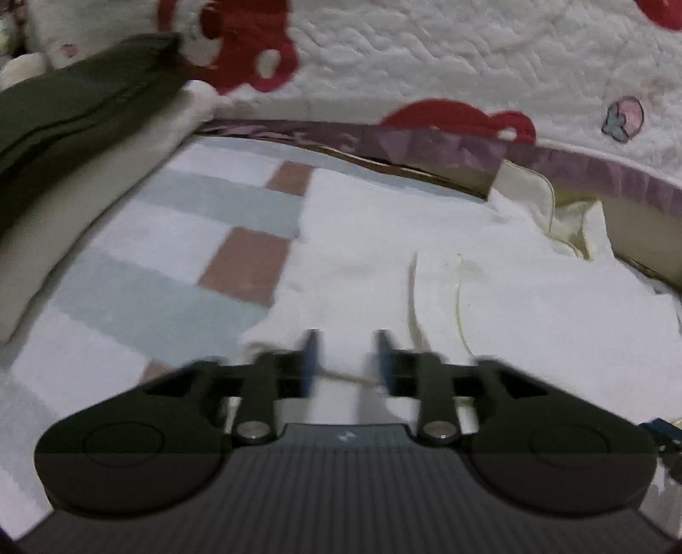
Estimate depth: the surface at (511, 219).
321 millimetres.
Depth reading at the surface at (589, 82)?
244 millimetres.
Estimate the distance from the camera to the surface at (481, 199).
363 millimetres.
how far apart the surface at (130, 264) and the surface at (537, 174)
410 millimetres.
